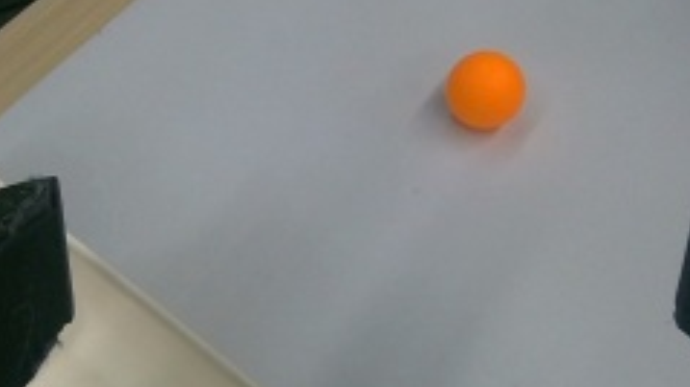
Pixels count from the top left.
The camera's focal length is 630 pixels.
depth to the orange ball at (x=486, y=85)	12.3 inches
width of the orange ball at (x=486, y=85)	1.5 inches
